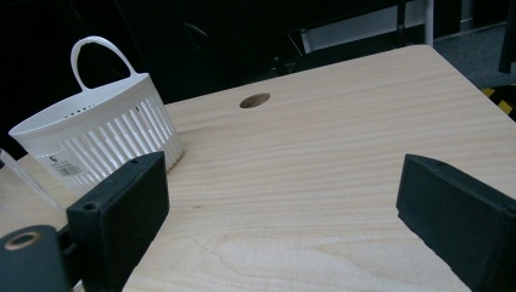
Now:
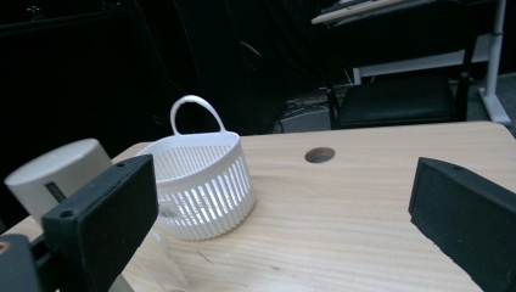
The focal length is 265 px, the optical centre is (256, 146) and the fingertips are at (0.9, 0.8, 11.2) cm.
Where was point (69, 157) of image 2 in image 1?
out of view
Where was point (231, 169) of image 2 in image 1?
[141, 109]
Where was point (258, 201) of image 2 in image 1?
[186, 151]
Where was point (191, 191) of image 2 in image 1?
[91, 137]
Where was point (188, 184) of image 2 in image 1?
[82, 126]
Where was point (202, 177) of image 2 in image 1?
[99, 115]
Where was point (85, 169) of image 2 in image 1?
out of view
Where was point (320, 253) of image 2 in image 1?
[246, 183]
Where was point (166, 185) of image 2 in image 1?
[53, 130]
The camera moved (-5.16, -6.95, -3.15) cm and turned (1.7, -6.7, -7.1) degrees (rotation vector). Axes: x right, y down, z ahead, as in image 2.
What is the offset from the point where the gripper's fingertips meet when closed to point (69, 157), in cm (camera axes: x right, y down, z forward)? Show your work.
Match in image 1: out of view, so can't triangulate
Estimated depth ~ 17.0 cm
Right of the camera = (x - centre x) * depth / focal length = (69 - 256) * 17.0 / 265 = -12.0 cm
Down from the camera = (y - centre y) * depth / focal length = (157 - 146) * 17.0 / 265 = 0.7 cm
From the fingertips = (right, down, depth) - fingertips = (-12.0, 0.7, 17.0) - (0.9, 0.8, 11.2) = (-12.9, -0.1, 5.8) cm
Is that point where the fingertips would close? no
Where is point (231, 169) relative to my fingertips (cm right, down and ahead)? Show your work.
Match in image 1: (141, 109)
Lens distortion: small
With the camera's turn undone = (141, 109) rotated by (-1.7, 6.7, 7.1) degrees = (181, 107)
Shift in y = 107 - 169 = -62 px
Pixels from centre = 107 - 146 = -39 px
Depth = (focal length * move down - pixels from centre * move ahead) / shift = (265 * (-6.95) - (-39) * (-3.15)) / (-62) = (-1841.75 - 122.85) / (-62) = -1964.6 / (-62) = 31.7 cm
Right of the camera = (x - centre x) * depth / focal length = (231 - 256) * 31.7 / 265 = -3.0 cm
Down from the camera = (y - centre y) * depth / focal length = (169 - 146) * 31.7 / 265 = 2.8 cm
From the fingertips = (right, down, depth) - fingertips = (-3.0, 2.8, 31.7) - (0.9, 0.8, 11.2) = (-3.9, 2.0, 20.5) cm
Is that point where the fingertips would close? no
